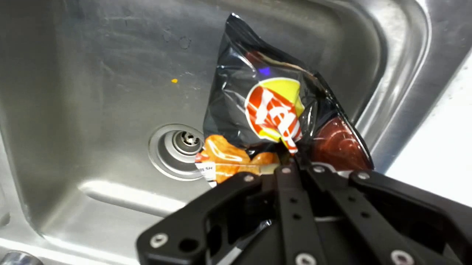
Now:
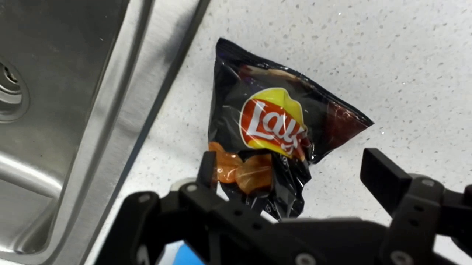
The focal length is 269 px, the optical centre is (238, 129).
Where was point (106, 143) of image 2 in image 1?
hidden
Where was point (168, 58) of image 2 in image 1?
[417, 112]
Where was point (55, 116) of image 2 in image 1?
hidden
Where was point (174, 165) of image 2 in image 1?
hidden
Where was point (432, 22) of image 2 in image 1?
out of view
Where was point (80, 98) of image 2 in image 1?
hidden
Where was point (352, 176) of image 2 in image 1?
out of view
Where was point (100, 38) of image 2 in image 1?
hidden
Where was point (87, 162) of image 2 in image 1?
hidden
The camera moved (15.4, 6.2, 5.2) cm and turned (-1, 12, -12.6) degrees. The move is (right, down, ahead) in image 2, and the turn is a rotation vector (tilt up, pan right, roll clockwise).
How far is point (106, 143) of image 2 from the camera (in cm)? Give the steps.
In image 1: hidden, so can't triangulate
Depth by eye ≈ 24.7 cm
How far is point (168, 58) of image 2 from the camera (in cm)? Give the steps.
In image 1: (417, 112)
Lens distortion: small
Without the rotation = (417, 112) rotated by (1, -12, 12.6) degrees = (345, 139)
Disparity in x = 345 − 168 = 177 px
Pixels from centre = 345 − 238 = 107 px
Depth = (focal length × move right − pixels from centre × move ahead) / disparity = (269 × 15.4 − 107 × 5.2) / 177 = (4142.6 − 556.4) / 177 = 3586.2 / 177 = 20.3 cm
